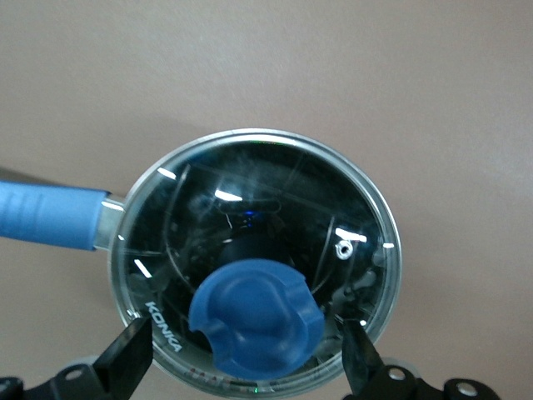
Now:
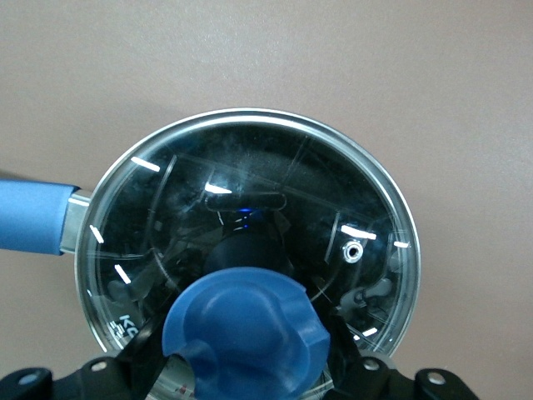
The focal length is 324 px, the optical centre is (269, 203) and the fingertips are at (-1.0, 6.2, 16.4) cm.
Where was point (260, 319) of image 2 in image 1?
[268, 302]
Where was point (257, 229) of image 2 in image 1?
[259, 229]
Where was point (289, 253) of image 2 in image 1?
[290, 251]
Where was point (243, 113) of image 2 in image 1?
[254, 134]
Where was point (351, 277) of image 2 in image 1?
[344, 273]
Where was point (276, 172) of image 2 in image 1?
[280, 181]
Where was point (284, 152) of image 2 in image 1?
[287, 165]
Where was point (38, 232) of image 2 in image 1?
[77, 230]
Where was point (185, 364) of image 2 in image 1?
[198, 346]
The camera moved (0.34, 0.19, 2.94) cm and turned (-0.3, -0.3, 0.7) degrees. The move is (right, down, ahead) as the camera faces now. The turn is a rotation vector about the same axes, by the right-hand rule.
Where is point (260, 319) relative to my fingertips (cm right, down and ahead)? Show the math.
Match in image 1: (268, 302)
Lens distortion: small
Without the rotation = (268, 302) rotated by (0.3, 0.3, -0.7) degrees = (271, 300)
Parallax in y = 300 - 319 = -19 px
Pixels from centre = 300 - 203 = 97 px
Depth = (focal length * move down - pixels from centre * move ahead) / parallax = (324 * 0.19 - 97 * 2.94) / (-19) = (61.56 - 285.18) / (-19) = -223.62 / (-19) = 11.8 cm
Right of the camera = (x - centre x) * depth / focal length = (260 - 269) * 11.8 / 324 = -0.3 cm
Down from the camera = (y - centre y) * depth / focal length = (319 - 203) * 11.8 / 324 = 4.2 cm
From the fingertips = (right, down, depth) - fingertips = (-0.3, 4.2, 11.8) - (-1.0, 6.2, 16.4) = (0.7, -2.0, -4.6) cm
Between the fingers? no
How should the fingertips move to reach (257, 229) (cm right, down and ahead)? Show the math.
Match in image 1: (259, 229)
Lens distortion: small
Without the rotation = (259, 229) rotated by (0.3, 0.3, -0.7) degrees = (261, 227)
Parallax in x = 261 - 257 = 4 px, too small to triangulate
Depth by eye: about 16.4 cm
Right of the camera = (x - centre x) * depth / focal length = (257 - 269) * 16.4 / 324 = -0.6 cm
Down from the camera = (y - centre y) * depth / focal length = (229 - 203) * 16.4 / 324 = 1.3 cm
From the fingertips = (right, down, depth) - fingertips = (-0.6, 1.3, 16.4) - (-1.0, 6.2, 16.4) = (0.4, -4.9, 0.0) cm
Between the fingers? no
